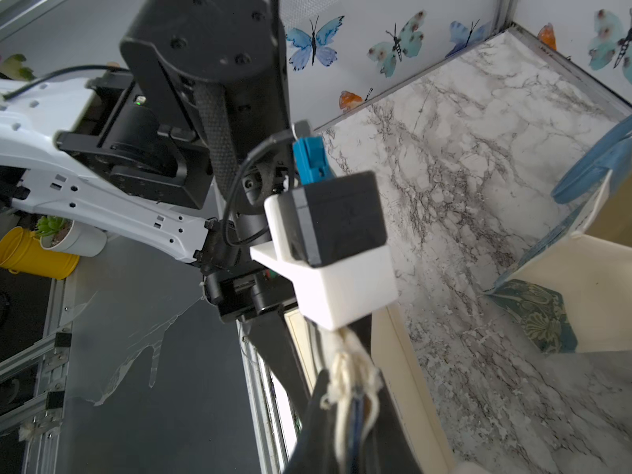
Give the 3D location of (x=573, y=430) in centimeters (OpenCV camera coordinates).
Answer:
(33.9, 23.7, 31.3)

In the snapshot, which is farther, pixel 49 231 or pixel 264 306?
pixel 49 231

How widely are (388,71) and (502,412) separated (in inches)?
27.45

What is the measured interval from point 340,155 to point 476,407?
504 millimetres

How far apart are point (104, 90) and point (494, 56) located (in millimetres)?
726

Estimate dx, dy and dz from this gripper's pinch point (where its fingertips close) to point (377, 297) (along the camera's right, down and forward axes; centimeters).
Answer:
(0.9, -3.2, -1.2)

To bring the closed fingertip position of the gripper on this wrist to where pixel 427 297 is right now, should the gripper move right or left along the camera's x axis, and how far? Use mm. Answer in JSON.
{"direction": "right", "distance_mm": 182}

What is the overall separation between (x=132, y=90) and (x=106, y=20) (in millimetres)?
406

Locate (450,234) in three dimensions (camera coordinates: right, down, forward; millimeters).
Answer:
(246, -4, 459)

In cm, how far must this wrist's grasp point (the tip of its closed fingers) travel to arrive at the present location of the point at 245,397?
46.2

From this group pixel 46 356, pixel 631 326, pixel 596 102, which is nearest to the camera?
pixel 631 326

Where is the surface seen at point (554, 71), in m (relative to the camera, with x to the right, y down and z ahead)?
(0.501, -0.324, 0.501)

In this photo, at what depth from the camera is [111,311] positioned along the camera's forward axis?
0.67 metres

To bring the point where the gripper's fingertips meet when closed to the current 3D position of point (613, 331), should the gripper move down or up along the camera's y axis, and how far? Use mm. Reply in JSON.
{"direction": "down", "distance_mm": 35}

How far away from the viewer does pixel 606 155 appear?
20.9 cm

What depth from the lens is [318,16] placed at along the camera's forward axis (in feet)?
1.73

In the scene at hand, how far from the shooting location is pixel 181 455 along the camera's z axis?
1.602ft

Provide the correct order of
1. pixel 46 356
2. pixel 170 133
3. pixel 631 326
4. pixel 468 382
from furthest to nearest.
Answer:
pixel 46 356 > pixel 468 382 > pixel 631 326 > pixel 170 133

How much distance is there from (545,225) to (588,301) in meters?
0.21

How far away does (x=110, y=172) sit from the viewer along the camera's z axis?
0.18 metres

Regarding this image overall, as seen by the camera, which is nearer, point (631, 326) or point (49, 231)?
point (631, 326)

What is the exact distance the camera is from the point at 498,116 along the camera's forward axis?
0.51 meters

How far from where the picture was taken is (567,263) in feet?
0.74

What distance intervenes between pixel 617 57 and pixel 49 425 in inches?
50.94

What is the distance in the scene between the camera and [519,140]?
0.47 m

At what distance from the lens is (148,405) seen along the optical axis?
546mm

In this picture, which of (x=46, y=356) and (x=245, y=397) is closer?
(x=245, y=397)
